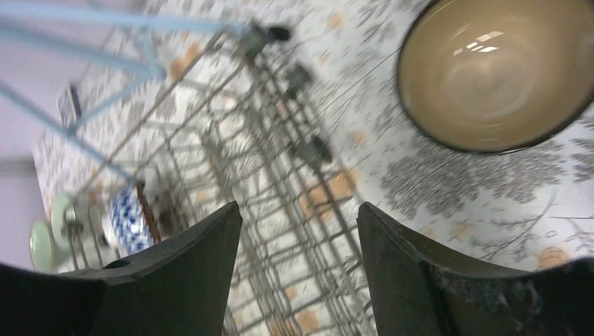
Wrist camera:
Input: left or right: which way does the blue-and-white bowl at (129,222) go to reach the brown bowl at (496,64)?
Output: Right.
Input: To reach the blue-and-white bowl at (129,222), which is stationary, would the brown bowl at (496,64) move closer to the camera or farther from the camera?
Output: Farther.
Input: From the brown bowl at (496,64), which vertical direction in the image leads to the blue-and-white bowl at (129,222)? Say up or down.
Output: Down.
